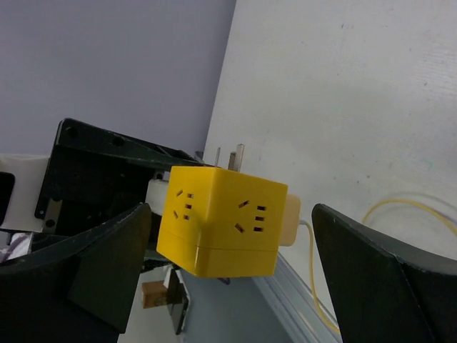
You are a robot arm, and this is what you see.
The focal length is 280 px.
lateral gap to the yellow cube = Left by 0.4cm.
